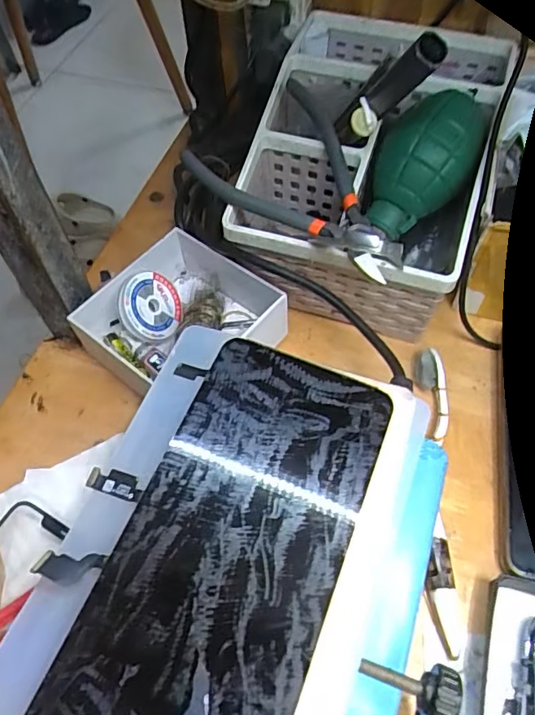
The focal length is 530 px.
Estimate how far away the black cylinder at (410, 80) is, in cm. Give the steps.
Opposite edges: (442, 38), (372, 110)
Actual size ≈ 5.3 cm
Size in pixels = sqrt((442 - 372)^2 + (110 - 38)^2) = 100 px
Depth = focal length * actual size / size in pixels = 530 * 5.3 / 100 = 28.1 cm
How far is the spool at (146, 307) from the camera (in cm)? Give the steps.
Opposite edges: (149, 271), (149, 343)
Actual size ≈ 5.0 cm
Size in pixels = 343 - 271 = 72 px
Depth = focal length * actual size / size in pixels = 530 * 5.0 / 72 = 36.8 cm
